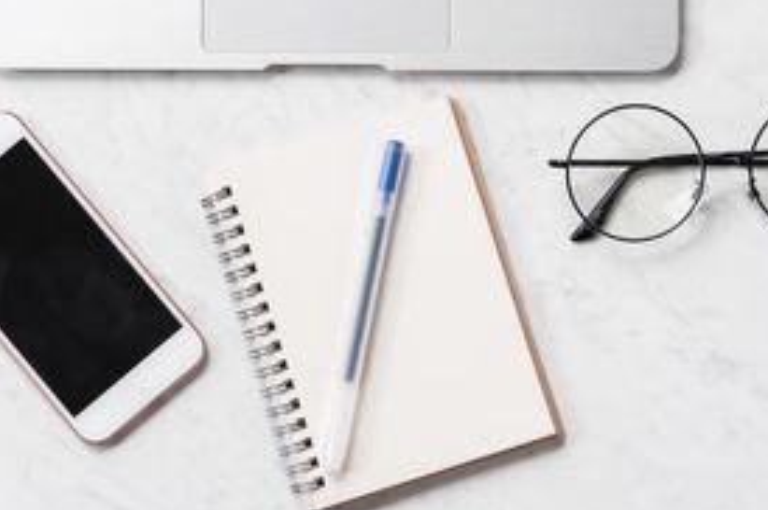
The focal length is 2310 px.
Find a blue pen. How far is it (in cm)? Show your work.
Location: (365, 304)
Opposite edges: (334, 474), (396, 141)
Apparent size = √((396 − 334)² + (474 − 141)²) = 339 px
Actual size ≈ 14.6 cm
Depth = focal length × actual size ÷ apparent size = 2310 × 14.6 ÷ 339 = 99.5 cm
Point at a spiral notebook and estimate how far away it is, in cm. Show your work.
Location: (421, 306)
Opposite edges: (306, 141), (449, 469)
Apparent size = √((449 − 306)² + (469 − 141)²) = 358 px
Actual size ≈ 15.5 cm
Depth = focal length × actual size ÷ apparent size = 2310 × 15.5 ÷ 358 = 100.0 cm
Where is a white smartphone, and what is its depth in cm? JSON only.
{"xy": [51, 278], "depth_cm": 100.4}
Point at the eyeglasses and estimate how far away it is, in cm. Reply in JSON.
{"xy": [674, 169], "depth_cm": 101.0}
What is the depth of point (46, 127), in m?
1.012
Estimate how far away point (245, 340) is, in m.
1.008
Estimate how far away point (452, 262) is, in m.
1.004
